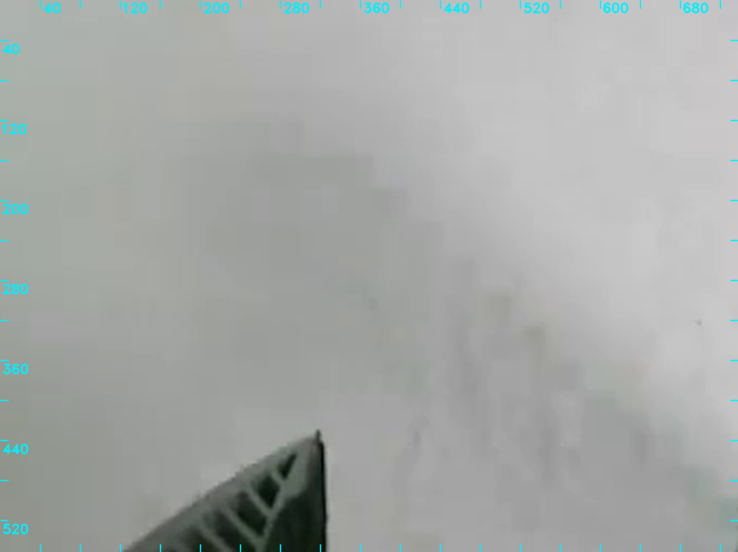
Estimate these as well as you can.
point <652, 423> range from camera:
30.5 cm.
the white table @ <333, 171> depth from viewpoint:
34.2 cm.
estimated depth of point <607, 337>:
31.6 cm.
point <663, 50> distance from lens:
35.3 cm.
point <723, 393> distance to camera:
30.7 cm.
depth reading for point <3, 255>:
33.5 cm.
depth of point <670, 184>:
33.4 cm.
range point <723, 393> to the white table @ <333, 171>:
14.6 cm.
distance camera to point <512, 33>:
35.9 cm.
